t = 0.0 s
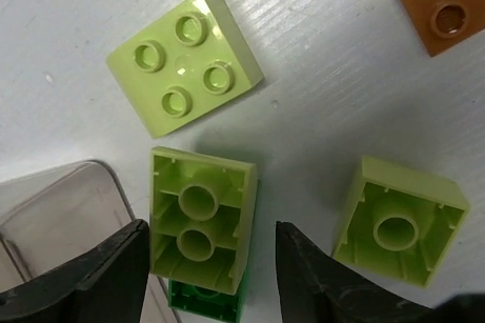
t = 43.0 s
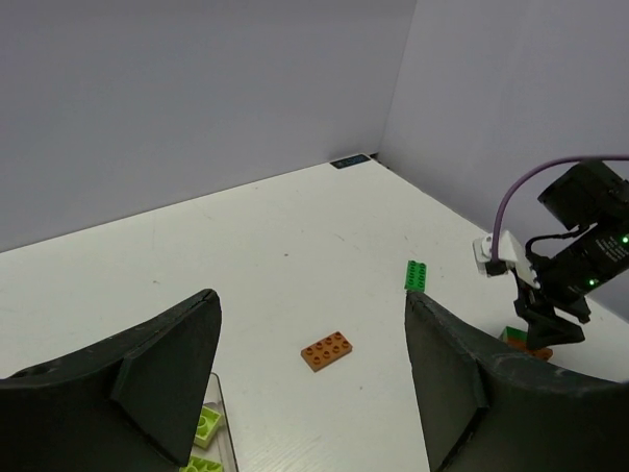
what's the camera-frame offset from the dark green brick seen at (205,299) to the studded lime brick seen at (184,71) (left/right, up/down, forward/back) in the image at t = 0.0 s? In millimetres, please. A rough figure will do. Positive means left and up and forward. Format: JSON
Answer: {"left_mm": 4, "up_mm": 84, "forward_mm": -49}
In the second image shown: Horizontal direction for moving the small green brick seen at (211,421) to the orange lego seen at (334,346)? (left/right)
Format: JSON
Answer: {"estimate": "right"}
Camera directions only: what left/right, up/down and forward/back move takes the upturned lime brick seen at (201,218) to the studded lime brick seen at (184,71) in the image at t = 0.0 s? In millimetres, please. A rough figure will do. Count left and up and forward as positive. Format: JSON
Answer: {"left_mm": 5, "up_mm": 46, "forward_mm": -4}
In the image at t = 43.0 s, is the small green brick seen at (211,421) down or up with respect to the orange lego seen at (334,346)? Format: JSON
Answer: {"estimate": "down"}
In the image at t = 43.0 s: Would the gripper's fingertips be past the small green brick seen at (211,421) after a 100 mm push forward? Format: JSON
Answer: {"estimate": true}
